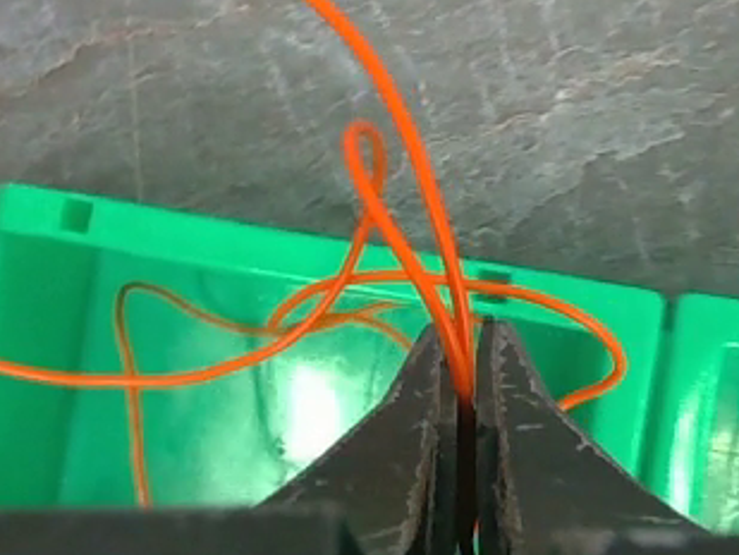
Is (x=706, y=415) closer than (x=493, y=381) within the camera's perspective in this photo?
No

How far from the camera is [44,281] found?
0.26 meters

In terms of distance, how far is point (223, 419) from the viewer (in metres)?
0.28

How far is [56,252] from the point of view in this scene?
0.860 feet

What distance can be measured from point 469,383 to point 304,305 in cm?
15.2

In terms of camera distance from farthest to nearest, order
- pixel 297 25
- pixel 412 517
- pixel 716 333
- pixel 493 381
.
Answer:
pixel 297 25, pixel 716 333, pixel 493 381, pixel 412 517

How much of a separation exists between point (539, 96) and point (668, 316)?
10.2cm

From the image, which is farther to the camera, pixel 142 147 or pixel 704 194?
pixel 142 147

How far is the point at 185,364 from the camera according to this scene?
27.8 centimetres

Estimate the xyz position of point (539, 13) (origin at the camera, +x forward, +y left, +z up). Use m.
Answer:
(0.268, -0.050, 0.077)

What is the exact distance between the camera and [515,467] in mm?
90

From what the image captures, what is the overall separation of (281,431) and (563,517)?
0.20 metres

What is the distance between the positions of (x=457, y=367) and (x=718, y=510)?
16.4 centimetres

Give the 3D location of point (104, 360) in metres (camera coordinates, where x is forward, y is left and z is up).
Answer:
(0.283, 0.076, -0.023)

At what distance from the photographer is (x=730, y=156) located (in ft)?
0.85

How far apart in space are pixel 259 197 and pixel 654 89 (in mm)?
119

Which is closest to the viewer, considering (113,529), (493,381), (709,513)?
(113,529)

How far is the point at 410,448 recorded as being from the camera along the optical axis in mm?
97

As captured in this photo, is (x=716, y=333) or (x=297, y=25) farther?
(x=297, y=25)

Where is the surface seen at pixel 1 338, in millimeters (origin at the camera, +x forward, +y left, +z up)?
(248, 92, -15)

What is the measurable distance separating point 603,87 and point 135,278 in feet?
0.48

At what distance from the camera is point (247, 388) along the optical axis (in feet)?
0.91

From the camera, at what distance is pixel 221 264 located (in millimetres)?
200
